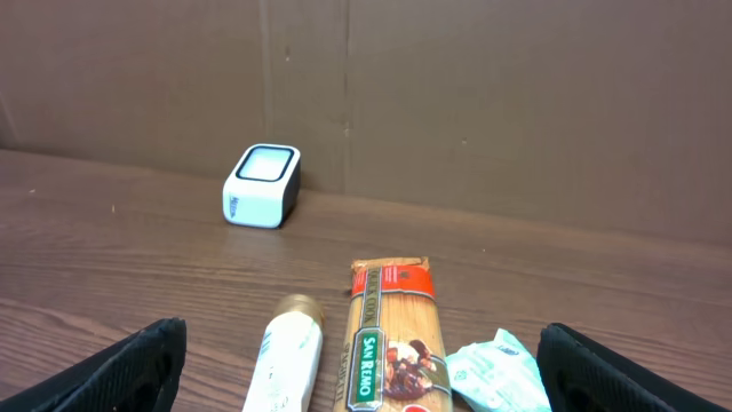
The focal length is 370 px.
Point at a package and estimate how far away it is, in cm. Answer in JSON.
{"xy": [392, 371], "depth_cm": 26.5}
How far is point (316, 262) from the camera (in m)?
0.46
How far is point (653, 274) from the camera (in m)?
0.47
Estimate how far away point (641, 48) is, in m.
0.48
